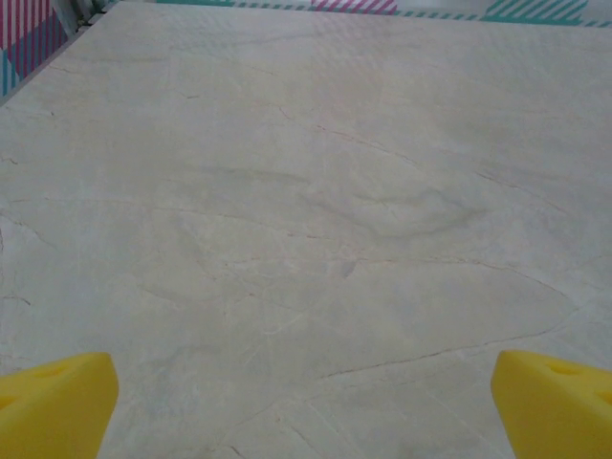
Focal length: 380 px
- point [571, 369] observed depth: 8 centimetres
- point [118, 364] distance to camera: 15 centimetres
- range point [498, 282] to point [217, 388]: 13 centimetres
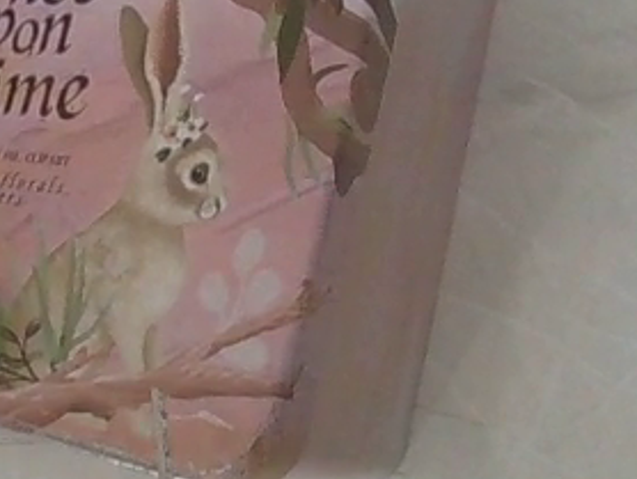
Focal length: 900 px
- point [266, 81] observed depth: 18 centimetres
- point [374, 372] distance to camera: 20 centimetres
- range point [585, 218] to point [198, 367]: 11 centimetres
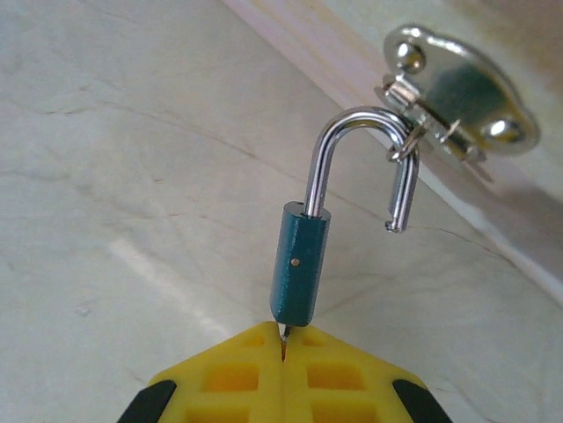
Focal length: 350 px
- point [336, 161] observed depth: 12 centimetres
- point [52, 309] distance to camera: 14 centimetres
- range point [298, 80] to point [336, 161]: 3 centimetres
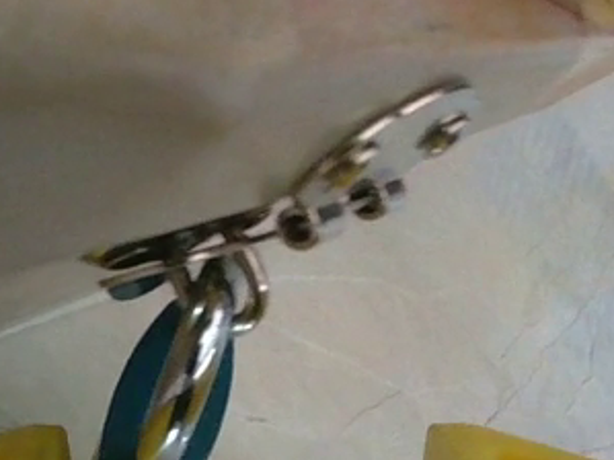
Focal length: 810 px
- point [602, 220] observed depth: 34 centimetres
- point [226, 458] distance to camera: 14 centimetres
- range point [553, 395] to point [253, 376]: 12 centimetres
